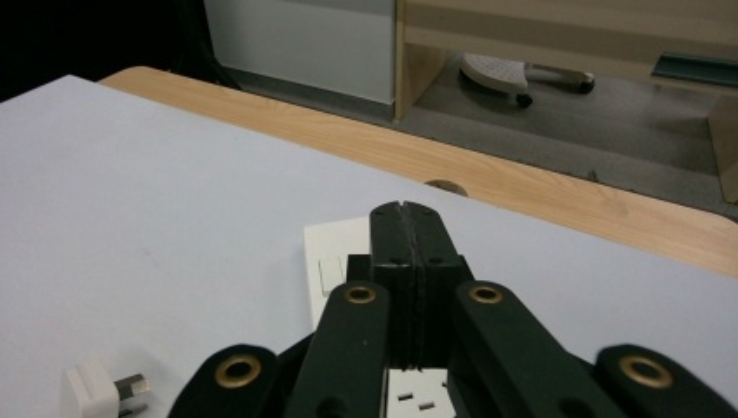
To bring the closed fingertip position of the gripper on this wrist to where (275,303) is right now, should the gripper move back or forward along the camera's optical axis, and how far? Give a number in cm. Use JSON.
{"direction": "forward", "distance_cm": 14.3}

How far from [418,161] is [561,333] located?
0.722 feet

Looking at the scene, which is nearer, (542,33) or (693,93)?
(542,33)

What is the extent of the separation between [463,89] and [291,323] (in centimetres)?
175.0

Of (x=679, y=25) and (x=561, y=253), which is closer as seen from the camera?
(x=561, y=253)

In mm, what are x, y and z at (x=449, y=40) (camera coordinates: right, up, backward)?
(281, 577, -1298)

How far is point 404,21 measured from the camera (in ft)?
4.325

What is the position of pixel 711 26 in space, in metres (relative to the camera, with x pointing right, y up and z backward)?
(0.896, 0.475, -0.986)

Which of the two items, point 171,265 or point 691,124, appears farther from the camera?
point 691,124

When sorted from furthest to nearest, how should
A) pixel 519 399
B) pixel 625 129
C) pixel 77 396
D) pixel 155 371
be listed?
1. pixel 625 129
2. pixel 155 371
3. pixel 77 396
4. pixel 519 399

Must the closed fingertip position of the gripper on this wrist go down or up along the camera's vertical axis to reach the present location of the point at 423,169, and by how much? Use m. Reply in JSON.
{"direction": "up", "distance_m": 0.047}

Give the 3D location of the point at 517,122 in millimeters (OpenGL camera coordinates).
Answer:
(624, 358, -1575)

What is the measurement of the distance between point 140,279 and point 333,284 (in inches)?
5.88

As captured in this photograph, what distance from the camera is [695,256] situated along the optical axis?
0.300 metres

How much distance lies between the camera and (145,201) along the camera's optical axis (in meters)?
0.335

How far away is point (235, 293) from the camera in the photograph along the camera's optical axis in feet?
0.862

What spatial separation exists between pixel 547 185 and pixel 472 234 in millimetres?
125

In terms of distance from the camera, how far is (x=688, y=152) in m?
1.410

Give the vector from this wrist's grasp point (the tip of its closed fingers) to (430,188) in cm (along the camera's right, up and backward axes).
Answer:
(4.6, 2.4, -22.3)

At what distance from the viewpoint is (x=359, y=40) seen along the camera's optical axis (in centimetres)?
139.1

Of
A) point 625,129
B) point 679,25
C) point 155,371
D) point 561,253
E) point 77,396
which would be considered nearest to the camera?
point 77,396

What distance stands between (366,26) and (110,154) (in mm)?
1154

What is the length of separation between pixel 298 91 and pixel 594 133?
1.240 m

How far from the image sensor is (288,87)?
1665mm

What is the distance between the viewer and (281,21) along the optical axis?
147.9cm

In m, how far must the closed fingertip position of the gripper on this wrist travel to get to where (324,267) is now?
0.142

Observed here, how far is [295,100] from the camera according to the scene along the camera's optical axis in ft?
5.435
